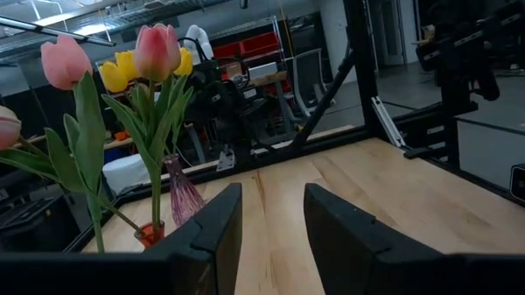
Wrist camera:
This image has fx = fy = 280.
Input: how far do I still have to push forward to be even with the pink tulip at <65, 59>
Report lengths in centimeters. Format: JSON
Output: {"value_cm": 13.2}
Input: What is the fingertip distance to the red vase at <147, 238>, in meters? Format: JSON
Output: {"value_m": 0.284}
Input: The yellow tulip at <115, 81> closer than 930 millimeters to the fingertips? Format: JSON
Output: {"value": true}
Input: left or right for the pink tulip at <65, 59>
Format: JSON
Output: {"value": "left"}
